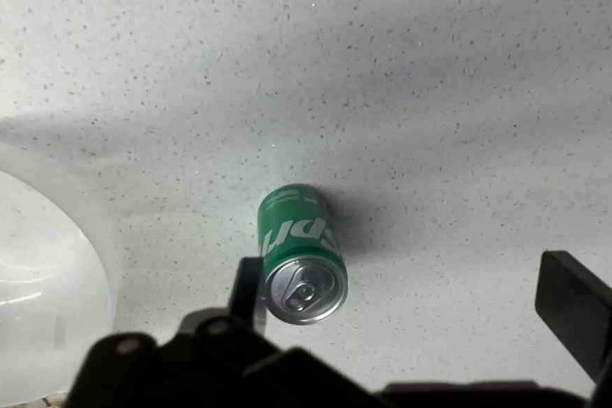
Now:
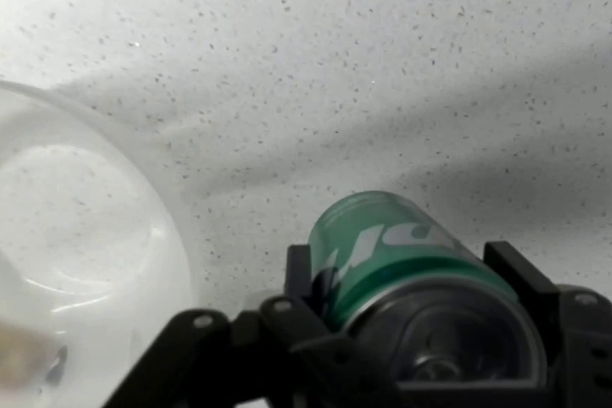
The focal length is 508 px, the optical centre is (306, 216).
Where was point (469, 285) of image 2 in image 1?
moved
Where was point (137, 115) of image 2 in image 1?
[73, 148]
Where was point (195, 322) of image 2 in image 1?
on the gripper
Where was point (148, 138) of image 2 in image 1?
[81, 167]
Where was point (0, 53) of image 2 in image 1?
out of view
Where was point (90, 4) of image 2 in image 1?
[36, 56]
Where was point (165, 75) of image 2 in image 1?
[99, 120]
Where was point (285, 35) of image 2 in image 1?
[205, 102]
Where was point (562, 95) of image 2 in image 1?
[416, 171]
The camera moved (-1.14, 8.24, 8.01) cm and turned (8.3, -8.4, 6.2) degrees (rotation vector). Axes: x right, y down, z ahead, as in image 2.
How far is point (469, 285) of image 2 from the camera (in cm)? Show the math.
In image 1: it moved, so can't triangulate
Depth: about 12.7 cm
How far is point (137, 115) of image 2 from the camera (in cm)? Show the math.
In image 1: (73, 148)
Lens distortion: small
With the camera's turn undone = (73, 148) rotated by (-8.3, 8.4, -6.2) degrees = (157, 244)
Shift in y = 244 - 115 = 129 px
Pixels from centre = 244 - 216 = 28 px
Depth = (focal length * move down - pixels from centre * move ahead) / shift = (508 * 8.24 - 28 * 8.01) / 129 = (4185.92 - 224.28) / 129 = 3961.64 / 129 = 30.7 cm
